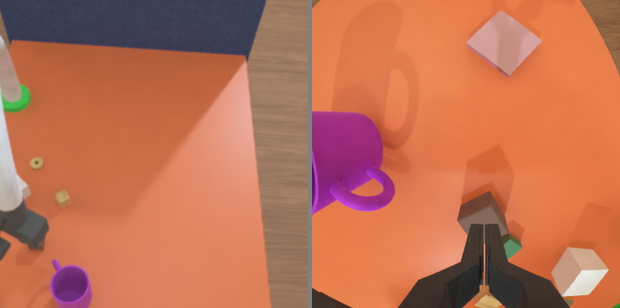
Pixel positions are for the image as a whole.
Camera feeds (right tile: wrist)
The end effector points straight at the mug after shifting 9.7 cm to the left and 3.8 cm up.
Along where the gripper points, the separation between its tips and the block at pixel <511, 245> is 6.7 cm.
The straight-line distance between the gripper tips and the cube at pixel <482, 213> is 5.0 cm.
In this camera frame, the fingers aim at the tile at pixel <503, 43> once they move up.
